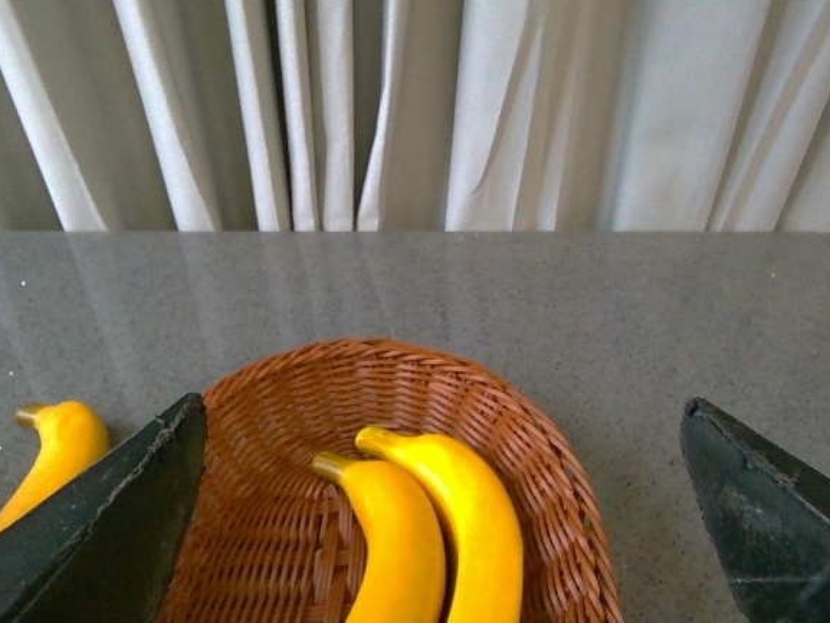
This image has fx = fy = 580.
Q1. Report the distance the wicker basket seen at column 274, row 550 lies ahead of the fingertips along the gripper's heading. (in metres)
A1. 0.126 m

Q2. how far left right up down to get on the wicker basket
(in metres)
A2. Left: 0.078 m, down: 0.220 m

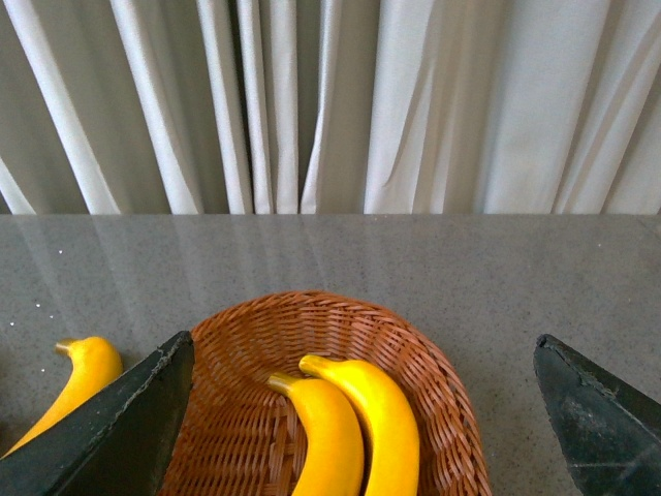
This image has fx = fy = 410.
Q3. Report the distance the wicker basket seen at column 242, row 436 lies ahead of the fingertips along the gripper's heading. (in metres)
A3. 0.132 m

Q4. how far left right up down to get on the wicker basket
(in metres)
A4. Left: 0.079 m, down: 0.219 m

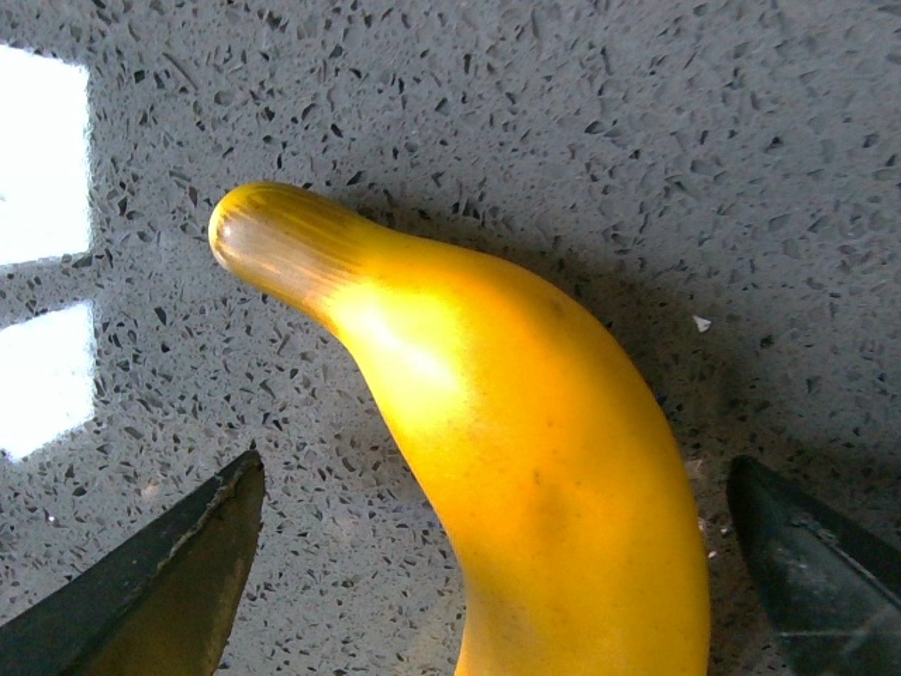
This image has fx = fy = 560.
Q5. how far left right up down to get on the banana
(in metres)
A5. Right: 0.003 m, up: 0.021 m

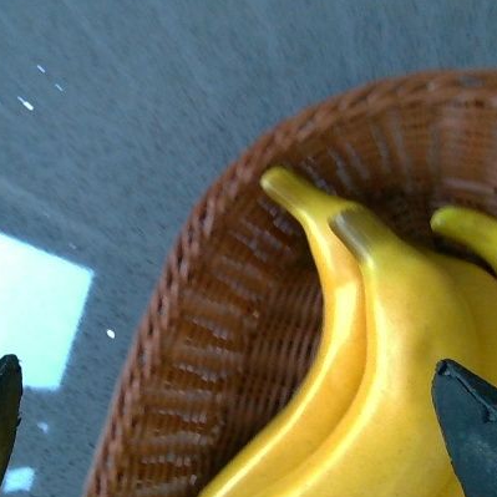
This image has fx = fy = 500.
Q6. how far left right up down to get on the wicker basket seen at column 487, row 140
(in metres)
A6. Right: 0.126 m, up: 0.006 m

